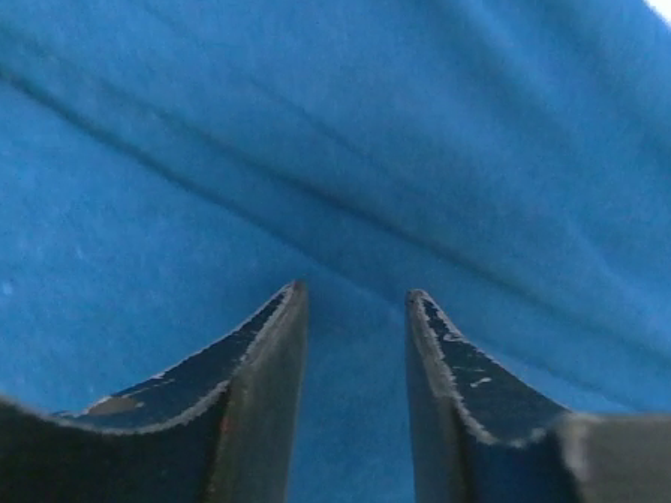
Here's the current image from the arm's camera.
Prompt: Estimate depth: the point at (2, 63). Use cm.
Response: 13.7 cm

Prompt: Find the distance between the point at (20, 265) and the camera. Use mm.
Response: 147 mm

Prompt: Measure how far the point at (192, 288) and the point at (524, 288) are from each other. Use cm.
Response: 10.0 cm

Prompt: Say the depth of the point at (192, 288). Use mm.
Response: 157 mm

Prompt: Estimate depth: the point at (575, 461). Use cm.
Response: 3.3 cm

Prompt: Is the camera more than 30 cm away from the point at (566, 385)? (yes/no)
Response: no

